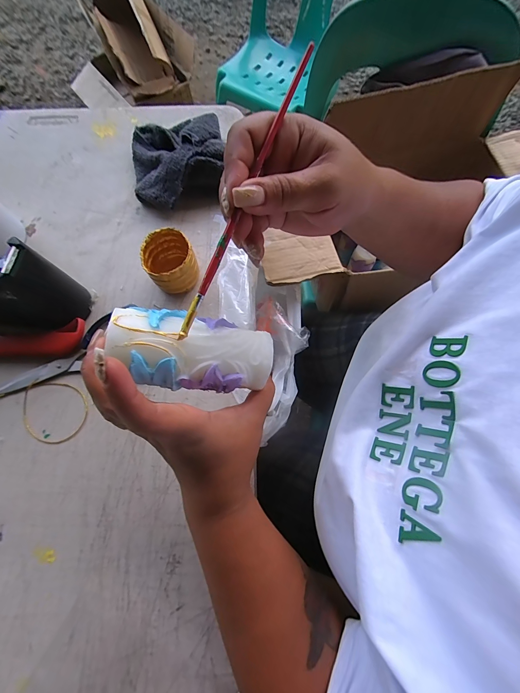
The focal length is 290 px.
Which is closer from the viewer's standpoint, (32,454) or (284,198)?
(284,198)

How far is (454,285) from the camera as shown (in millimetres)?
210

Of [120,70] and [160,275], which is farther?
[120,70]

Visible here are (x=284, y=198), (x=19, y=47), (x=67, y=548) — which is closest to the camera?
(x=284, y=198)

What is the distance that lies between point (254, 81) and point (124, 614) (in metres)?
1.42

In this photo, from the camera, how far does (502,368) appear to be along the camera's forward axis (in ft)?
0.57

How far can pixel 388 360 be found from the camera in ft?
0.73

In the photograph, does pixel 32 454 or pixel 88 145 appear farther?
pixel 88 145

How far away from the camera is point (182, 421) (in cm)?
17.7

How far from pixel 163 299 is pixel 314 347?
10.61 inches

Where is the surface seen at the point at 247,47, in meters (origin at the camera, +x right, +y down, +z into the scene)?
(-0.045, -1.080, 1.047)

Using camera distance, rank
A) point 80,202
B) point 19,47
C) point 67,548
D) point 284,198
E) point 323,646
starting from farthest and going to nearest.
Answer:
1. point 19,47
2. point 80,202
3. point 67,548
4. point 323,646
5. point 284,198

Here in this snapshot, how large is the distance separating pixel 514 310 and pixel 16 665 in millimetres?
471

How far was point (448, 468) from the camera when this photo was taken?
175 millimetres

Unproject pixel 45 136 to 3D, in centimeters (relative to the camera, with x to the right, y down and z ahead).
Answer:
(-32.8, -32.1, 44.3)

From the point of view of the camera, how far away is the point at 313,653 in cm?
20.9

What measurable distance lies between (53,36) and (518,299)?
9.367 feet

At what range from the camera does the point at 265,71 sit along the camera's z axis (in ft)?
3.47

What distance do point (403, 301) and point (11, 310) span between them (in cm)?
39.9

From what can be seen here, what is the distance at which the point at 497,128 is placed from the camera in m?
0.56

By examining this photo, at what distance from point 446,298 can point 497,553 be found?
0.15 m

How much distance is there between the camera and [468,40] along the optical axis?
0.55 m

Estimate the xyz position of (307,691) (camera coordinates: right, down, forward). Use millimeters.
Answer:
(33, 237, 199)
